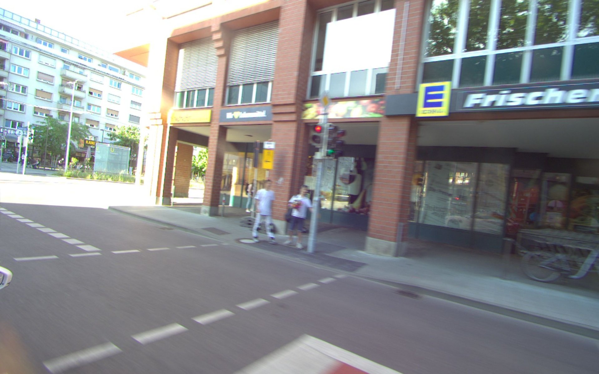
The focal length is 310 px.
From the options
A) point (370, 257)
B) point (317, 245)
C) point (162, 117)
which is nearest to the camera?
point (370, 257)

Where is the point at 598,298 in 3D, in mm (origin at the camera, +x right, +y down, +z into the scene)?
(6166, 2047, 6369)

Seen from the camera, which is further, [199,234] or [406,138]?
[199,234]

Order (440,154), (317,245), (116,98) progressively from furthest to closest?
(116,98) → (440,154) → (317,245)

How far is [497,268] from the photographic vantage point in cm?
822

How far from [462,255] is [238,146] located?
1238 centimetres

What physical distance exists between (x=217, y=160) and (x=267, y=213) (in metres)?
4.89

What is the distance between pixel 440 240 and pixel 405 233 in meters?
3.87

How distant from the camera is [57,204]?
11.6 m

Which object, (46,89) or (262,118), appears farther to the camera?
(46,89)

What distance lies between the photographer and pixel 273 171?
417 inches

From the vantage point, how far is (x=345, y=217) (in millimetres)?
13651

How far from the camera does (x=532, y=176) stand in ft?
35.7

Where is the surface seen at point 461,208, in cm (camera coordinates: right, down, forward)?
(586, 46, 1123)

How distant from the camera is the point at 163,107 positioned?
46.5 feet

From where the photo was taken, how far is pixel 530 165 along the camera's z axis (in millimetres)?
10911

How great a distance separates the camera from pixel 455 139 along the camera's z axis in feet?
33.1

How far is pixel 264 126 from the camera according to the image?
11585 millimetres

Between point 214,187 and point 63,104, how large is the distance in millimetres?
55444

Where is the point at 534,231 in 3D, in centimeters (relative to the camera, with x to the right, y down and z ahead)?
(783, 116, 1033)

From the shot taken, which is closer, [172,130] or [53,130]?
[172,130]

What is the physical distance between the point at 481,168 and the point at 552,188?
3.00 meters

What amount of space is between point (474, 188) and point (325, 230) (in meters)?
5.53
